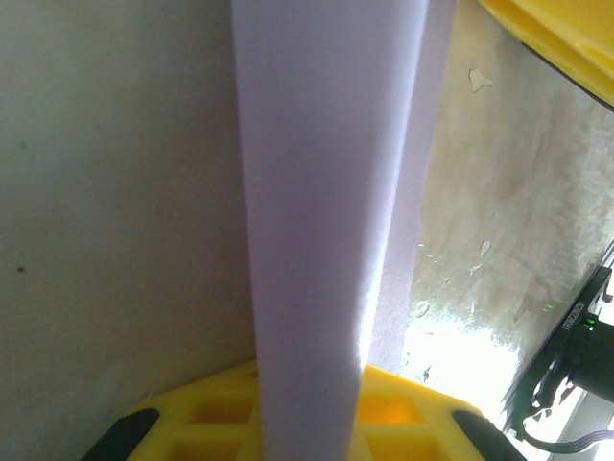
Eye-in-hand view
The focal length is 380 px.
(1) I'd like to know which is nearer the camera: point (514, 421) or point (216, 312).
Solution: point (216, 312)
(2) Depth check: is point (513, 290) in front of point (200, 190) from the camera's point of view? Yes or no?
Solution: no
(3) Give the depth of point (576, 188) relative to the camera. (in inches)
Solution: 9.2 inches
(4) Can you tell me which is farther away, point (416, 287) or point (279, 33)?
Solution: point (416, 287)
